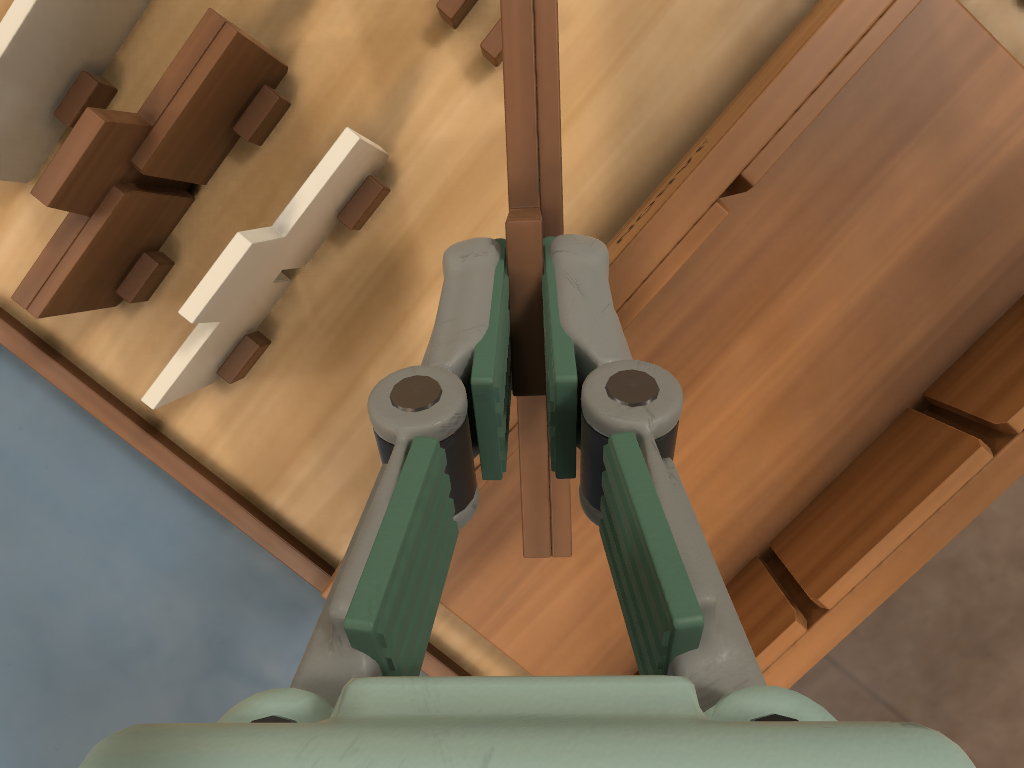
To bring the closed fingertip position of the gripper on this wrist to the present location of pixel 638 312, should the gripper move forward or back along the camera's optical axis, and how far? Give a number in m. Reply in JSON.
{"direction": "forward", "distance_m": 0.089}

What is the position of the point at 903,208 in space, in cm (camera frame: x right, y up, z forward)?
(15.0, 6.7, 26.3)

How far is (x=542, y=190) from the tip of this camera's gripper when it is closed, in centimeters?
3.5

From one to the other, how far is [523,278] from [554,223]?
27 millimetres

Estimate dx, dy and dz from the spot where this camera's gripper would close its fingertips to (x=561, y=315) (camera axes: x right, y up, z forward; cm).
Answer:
(0.5, 0.0, -1.9)

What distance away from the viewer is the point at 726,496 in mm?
289

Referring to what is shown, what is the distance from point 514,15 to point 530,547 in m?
0.120

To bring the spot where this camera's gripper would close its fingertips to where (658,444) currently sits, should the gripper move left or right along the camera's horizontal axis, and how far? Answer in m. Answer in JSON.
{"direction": "right", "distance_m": 0.018}

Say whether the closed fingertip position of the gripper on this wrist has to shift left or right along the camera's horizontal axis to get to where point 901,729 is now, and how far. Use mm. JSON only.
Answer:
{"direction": "right", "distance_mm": 27}

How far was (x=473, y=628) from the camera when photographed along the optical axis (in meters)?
0.306

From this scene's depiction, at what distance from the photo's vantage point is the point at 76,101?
0.887 ft

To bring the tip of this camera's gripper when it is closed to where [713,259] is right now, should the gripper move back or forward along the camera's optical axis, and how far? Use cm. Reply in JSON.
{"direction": "forward", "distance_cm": 13.4}

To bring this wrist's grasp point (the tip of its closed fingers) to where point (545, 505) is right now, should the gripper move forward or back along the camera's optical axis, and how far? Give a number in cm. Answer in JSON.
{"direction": "forward", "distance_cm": 3.0}

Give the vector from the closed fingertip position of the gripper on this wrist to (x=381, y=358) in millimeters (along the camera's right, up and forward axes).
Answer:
(-60, 0, 165)

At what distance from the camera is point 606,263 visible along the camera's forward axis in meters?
0.132

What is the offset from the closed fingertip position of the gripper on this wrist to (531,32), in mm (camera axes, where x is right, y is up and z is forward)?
(1, 63, 9)

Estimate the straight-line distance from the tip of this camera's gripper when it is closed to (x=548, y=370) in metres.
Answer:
0.027

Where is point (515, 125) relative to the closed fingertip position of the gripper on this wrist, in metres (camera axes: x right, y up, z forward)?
(-0.002, 0.045, 0.013)

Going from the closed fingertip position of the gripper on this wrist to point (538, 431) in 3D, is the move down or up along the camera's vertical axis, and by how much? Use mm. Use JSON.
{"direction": "down", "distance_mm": 22}
